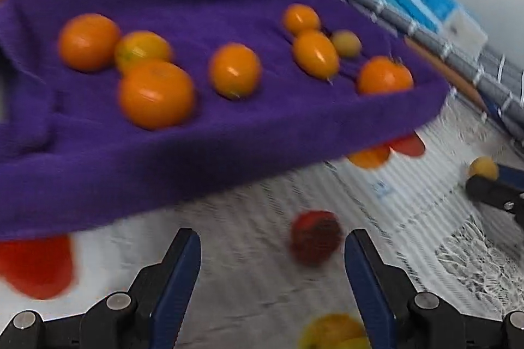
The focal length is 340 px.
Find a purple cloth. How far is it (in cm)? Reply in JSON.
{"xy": [65, 164], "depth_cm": 10.8}
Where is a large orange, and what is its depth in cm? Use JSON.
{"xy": [156, 93], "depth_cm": 16.0}
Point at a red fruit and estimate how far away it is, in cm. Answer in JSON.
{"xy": [317, 236], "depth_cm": 14.0}
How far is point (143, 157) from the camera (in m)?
0.126
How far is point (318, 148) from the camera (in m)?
0.187
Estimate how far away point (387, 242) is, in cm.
17.0
